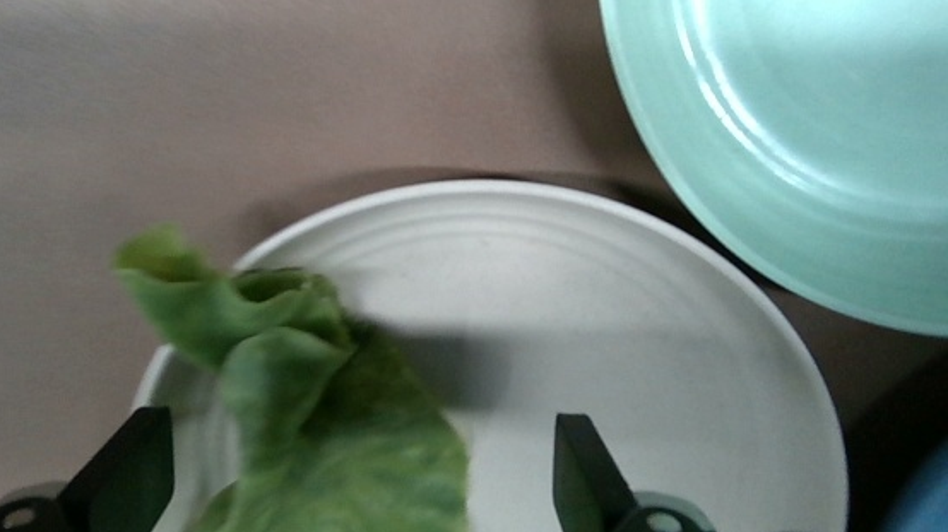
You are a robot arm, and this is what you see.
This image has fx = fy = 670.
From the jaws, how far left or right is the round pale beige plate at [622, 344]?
Right by 7 centimeters
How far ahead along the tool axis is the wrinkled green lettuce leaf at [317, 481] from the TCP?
3 centimeters
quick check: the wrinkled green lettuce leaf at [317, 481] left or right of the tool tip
Left
